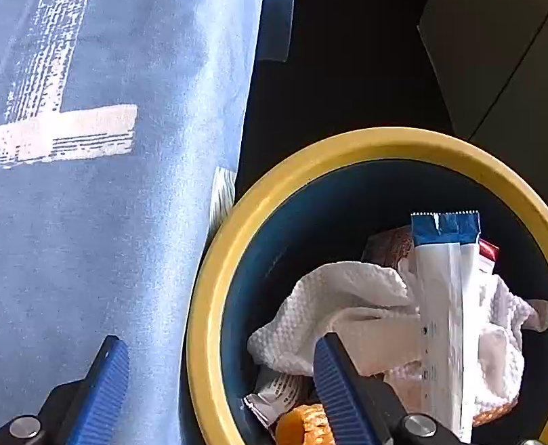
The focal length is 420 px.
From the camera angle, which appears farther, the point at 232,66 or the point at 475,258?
the point at 232,66

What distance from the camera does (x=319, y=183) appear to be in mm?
238

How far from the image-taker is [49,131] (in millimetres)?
182

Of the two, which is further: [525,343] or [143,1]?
[525,343]

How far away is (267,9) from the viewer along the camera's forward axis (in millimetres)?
456

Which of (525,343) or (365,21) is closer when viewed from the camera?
(525,343)

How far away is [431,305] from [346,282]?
6.0 centimetres

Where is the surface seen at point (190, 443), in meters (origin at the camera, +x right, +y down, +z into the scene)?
(-0.038, 0.107, 0.179)

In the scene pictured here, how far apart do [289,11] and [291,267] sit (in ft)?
1.08

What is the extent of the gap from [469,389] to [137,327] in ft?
0.49

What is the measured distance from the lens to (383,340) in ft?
0.72

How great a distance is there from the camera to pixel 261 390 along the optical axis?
23.6cm

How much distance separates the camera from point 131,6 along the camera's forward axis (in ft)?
0.69

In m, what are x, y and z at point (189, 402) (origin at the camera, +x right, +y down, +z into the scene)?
(-0.040, 0.088, 0.188)

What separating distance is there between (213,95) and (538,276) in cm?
22.1

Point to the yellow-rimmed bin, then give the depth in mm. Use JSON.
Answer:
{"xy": [212, 286], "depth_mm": 198}

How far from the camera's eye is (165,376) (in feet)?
0.50

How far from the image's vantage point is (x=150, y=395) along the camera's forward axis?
0.467 feet
